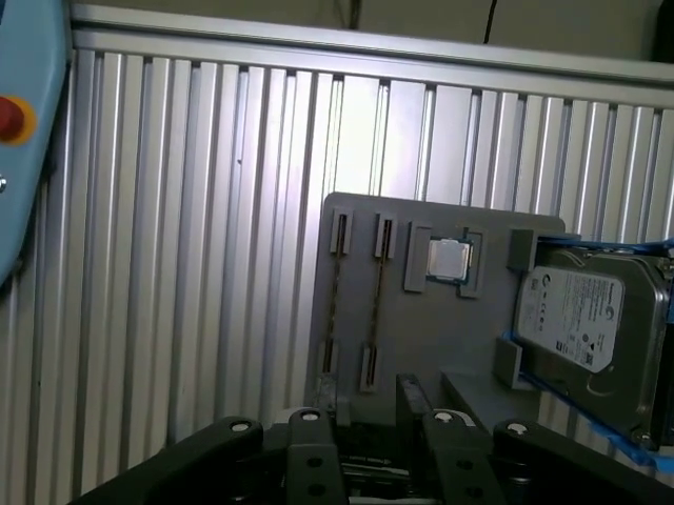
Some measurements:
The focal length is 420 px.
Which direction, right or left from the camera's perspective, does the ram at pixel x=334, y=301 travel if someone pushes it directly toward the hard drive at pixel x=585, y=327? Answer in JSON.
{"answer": "right"}
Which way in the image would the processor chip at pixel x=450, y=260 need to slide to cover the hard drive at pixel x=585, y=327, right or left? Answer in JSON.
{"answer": "right"}
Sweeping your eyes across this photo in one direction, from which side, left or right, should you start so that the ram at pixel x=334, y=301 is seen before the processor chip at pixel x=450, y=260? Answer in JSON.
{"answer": "left"}
